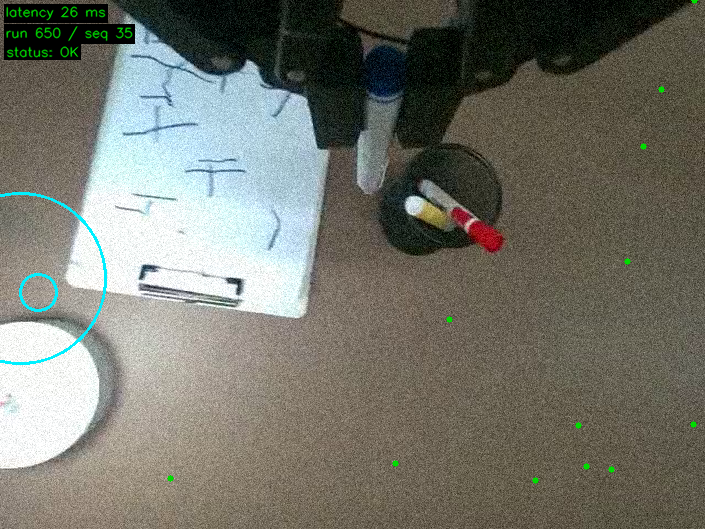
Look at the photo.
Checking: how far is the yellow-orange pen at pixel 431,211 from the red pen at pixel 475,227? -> 38 mm
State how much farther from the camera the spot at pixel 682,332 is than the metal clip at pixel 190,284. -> 85 mm
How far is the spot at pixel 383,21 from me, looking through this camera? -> 471 mm
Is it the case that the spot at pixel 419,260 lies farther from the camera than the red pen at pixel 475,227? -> Yes
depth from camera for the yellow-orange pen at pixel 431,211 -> 350 mm
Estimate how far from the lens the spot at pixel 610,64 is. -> 512 mm
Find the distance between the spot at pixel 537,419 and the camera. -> 453 mm
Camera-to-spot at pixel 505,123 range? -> 482 mm
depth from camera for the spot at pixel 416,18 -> 478 mm
